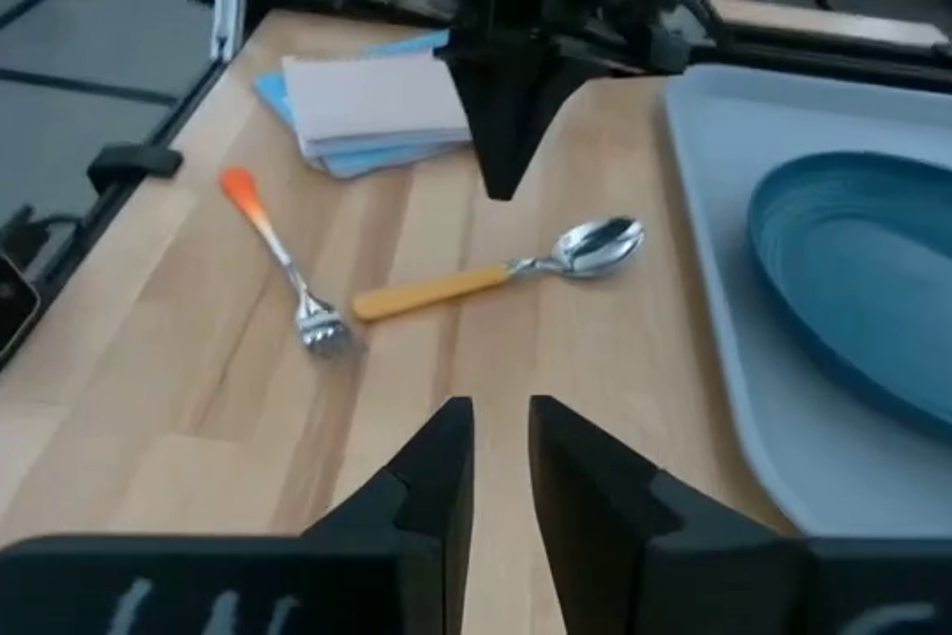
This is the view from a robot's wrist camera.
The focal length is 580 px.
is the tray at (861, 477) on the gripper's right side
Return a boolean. true
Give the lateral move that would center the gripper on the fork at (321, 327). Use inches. 3.0 in to the left
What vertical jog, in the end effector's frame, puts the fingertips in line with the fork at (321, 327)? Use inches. 2.2 in down
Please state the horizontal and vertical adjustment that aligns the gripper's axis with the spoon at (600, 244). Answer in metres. 0.087 m to the right, 0.024 m down
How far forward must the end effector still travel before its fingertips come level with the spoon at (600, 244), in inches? ~10.0 in
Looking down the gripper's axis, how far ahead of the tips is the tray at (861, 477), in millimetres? ~143 mm
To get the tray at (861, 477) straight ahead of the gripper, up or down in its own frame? down
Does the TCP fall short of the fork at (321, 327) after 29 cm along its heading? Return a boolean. false
